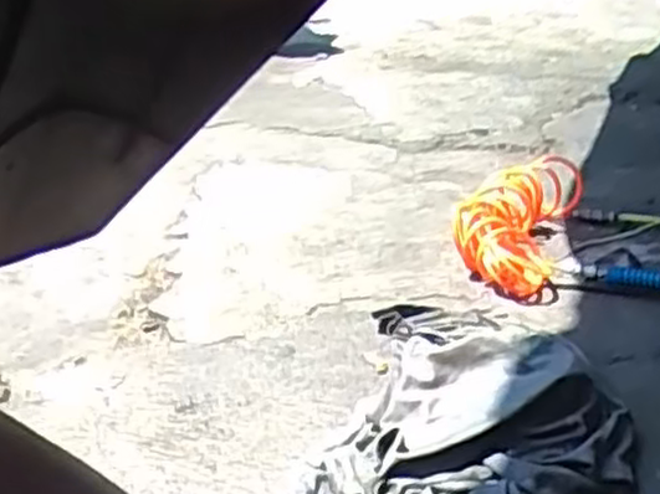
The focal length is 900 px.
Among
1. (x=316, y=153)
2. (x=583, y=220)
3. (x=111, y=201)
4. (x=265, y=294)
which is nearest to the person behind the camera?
(x=111, y=201)

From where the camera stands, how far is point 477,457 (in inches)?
35.04

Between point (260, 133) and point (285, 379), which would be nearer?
point (285, 379)

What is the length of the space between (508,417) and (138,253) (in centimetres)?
76.1

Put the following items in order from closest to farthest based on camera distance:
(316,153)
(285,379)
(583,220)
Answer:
(285,379) → (583,220) → (316,153)

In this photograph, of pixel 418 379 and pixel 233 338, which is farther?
pixel 233 338

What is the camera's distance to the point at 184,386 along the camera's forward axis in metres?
1.068

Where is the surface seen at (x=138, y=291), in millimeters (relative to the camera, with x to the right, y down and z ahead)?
(-287, 66, 1334)

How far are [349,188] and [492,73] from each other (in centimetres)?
93.9

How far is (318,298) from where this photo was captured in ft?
4.435

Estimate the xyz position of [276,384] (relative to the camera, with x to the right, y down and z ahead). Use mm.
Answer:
(-65, 167, 1088)

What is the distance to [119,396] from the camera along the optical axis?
3.493ft

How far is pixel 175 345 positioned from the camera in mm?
1178

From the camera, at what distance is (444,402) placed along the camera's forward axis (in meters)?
0.942

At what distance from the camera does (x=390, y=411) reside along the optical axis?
942 millimetres

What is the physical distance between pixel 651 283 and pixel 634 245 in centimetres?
19.0

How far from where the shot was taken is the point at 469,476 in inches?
34.77

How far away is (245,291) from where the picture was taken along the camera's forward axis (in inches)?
50.66

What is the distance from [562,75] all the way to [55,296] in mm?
1738

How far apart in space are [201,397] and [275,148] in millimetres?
1098

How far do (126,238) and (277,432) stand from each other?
0.578m

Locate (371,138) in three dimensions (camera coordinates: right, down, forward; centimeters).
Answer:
(9.4, -24.9, 205.6)

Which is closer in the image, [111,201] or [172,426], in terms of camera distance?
[111,201]
